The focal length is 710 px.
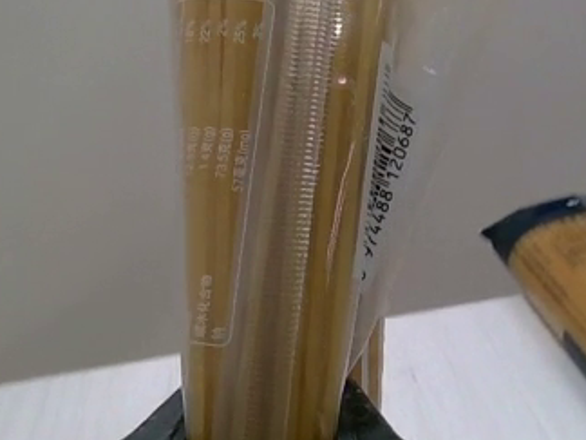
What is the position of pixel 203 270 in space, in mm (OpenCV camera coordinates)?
(-13, 7, 100)

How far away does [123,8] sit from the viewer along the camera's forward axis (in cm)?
51.5

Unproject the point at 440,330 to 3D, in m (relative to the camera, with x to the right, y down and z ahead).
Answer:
(0.067, 0.050, 0.317)

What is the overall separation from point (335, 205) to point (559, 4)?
1.534 ft

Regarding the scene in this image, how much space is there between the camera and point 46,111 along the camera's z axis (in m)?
0.511

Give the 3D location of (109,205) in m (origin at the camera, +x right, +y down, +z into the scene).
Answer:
(-0.142, -0.010, 0.555)

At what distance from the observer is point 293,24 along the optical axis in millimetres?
100

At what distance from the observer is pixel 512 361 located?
290 millimetres

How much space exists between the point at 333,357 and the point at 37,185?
44.4 cm

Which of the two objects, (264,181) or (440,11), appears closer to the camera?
(264,181)

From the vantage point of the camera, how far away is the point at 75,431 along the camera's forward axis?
11.18 inches

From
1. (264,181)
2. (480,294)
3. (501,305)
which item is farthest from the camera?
(480,294)

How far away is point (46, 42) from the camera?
0.508 meters

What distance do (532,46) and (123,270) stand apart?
0.352 meters

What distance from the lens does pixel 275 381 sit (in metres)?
0.096

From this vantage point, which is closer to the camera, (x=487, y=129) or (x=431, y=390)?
(x=431, y=390)

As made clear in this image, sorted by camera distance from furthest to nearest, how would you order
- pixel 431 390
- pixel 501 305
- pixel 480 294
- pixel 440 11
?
pixel 480 294 > pixel 501 305 > pixel 431 390 > pixel 440 11

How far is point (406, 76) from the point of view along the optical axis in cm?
13.1

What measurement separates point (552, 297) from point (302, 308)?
239 millimetres

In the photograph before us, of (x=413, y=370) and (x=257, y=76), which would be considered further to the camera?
(x=413, y=370)

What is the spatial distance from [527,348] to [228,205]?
0.763ft

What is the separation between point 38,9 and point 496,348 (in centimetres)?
38.5

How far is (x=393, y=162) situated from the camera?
0.436 ft
